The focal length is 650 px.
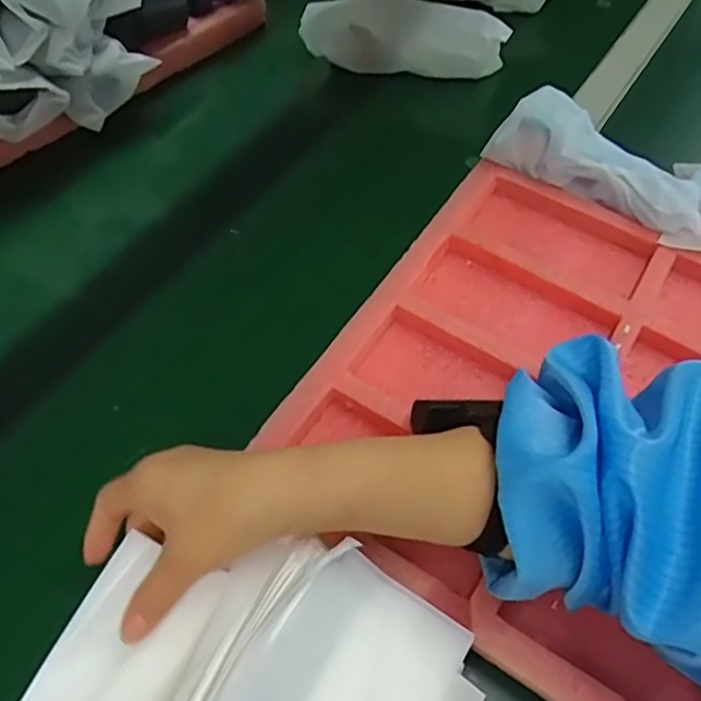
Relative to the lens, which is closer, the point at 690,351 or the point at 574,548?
the point at 574,548

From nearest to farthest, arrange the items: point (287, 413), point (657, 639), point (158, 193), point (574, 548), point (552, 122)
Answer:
point (657, 639)
point (574, 548)
point (287, 413)
point (552, 122)
point (158, 193)

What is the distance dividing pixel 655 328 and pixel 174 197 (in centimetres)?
49.9

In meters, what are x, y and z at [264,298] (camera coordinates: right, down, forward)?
(-0.075, -0.046, 0.574)

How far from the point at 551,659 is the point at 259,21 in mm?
669

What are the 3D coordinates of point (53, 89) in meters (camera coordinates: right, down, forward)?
(-0.256, -0.225, 0.563)

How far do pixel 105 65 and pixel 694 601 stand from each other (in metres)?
0.601

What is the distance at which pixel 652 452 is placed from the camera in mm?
292

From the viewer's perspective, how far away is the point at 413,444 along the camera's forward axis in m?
0.332

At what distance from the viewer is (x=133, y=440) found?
0.557 m

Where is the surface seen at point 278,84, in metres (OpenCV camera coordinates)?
(-0.078, -0.287, 0.700)

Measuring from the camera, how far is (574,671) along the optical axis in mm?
339

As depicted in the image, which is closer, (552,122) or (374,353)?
(374,353)

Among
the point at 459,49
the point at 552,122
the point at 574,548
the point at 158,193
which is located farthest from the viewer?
the point at 158,193

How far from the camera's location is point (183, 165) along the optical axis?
0.697m

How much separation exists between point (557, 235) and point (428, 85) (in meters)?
0.252

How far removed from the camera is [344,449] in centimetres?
32.2

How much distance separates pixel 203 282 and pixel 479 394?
302 millimetres

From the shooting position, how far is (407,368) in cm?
45.7

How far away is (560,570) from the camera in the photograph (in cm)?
32.0

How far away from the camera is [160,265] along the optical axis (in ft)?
2.387

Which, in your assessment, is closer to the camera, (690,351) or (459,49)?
(690,351)

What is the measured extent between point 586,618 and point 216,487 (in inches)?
8.70
